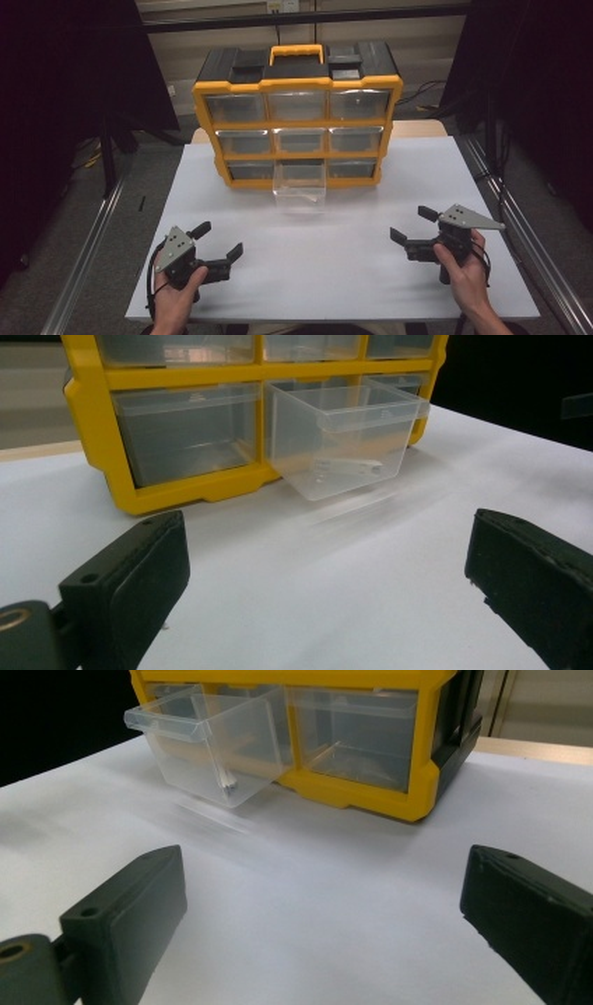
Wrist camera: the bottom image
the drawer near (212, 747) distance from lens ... 0.23 m
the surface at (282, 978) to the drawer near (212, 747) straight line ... 0.17 m
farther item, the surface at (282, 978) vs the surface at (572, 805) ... the surface at (572, 805)
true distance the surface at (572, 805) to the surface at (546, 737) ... 1.16 m
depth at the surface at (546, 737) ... 1.12 m
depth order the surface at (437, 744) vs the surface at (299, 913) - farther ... the surface at (437, 744)
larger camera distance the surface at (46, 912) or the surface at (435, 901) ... the surface at (46, 912)
